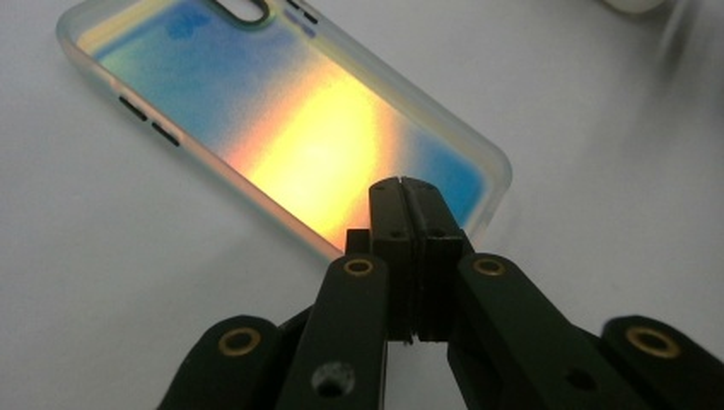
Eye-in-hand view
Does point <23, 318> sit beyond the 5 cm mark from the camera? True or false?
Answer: True
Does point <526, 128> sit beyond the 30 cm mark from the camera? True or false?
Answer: False
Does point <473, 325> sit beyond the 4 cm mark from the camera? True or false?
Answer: True
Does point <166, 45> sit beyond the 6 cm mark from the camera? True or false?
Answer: True
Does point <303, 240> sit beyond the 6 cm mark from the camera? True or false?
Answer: True
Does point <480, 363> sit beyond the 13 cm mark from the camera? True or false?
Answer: False
